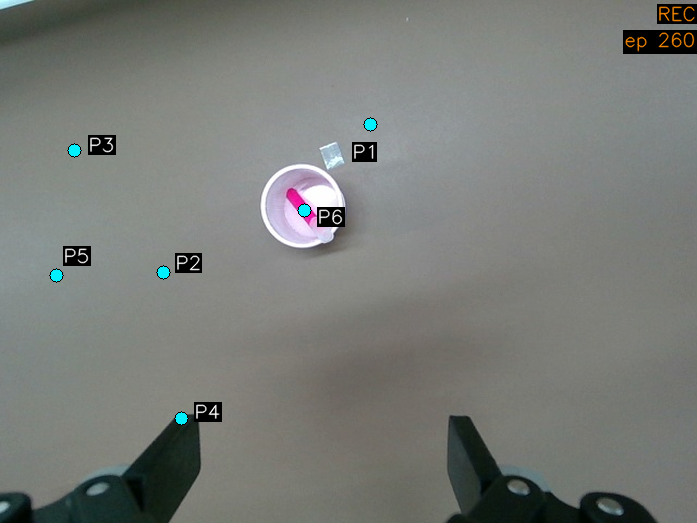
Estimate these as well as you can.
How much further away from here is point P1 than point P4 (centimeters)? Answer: 39.7 cm
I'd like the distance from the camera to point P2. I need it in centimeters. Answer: 57.7 cm
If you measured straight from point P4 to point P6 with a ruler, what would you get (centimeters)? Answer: 38.5 cm
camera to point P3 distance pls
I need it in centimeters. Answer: 56.5 cm
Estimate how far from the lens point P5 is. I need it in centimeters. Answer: 58.5 cm
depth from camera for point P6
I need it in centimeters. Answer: 51.0 cm
